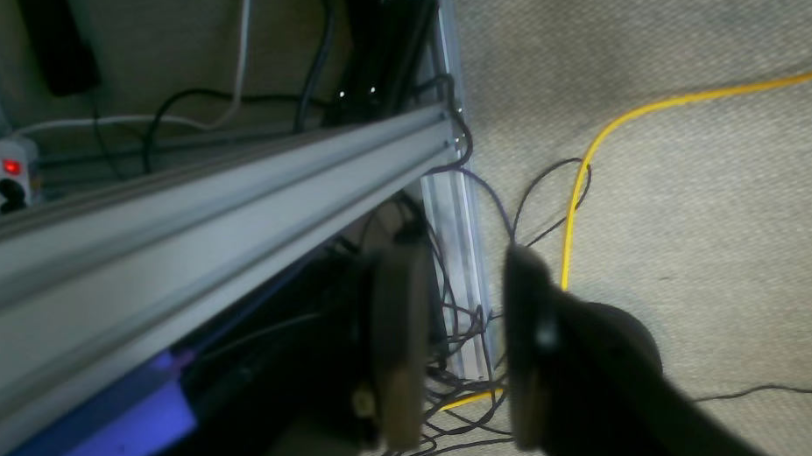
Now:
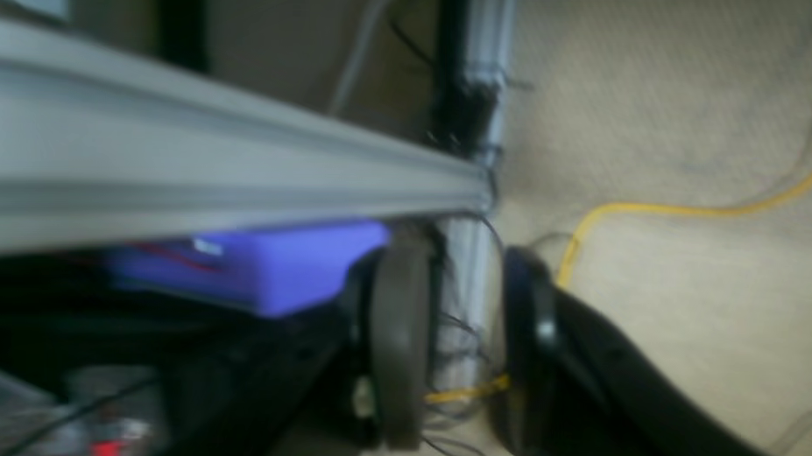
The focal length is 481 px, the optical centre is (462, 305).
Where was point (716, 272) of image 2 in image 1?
[790, 163]
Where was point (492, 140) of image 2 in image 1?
[444, 63]
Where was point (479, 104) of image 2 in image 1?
[407, 10]
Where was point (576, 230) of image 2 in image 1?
[586, 153]
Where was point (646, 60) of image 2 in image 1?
out of view
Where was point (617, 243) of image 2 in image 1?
[645, 154]
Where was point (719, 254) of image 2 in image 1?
[791, 137]
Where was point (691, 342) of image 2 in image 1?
[763, 261]
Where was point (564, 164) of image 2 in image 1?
[552, 62]
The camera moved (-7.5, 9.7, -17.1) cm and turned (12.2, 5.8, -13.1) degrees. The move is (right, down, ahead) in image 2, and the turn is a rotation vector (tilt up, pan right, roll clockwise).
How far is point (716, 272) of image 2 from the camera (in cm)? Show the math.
Same point in image 1: (790, 163)
Lens distortion: small
Corrected for the turn = (790, 163) rotated by (-12.2, -5.8, 13.1) degrees = (727, 339)
Disparity in y = 339 - 272 = 67 px
Pixels from centre = 339 - 305 = 34 px
Depth = (focal length * move down - pixels from centre * move ahead) / disparity = (481 * 9.7 - 34 * (-17.1)) / 67 = (4665.7 - (-581.4)) / 67 = 5247.1 / 67 = 78.3 cm
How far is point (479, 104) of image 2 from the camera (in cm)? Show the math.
Same point in image 1: (407, 10)
Lens distortion: small
Corrected for the turn = (407, 10) rotated by (-12.2, -5.8, 13.1) degrees = (417, 124)
Disparity in x = 417 - 479 = -62 px
Pixels from centre = 417 - 462 = -45 px
Depth = (focal length * move right - pixels from centre * move ahead) / disparity = (481 * (-7.5) - (-45) * (-17.1)) / (-62) = (-3607.5 - 769.5) / (-62) = -4377 / (-62) = 70.6 cm
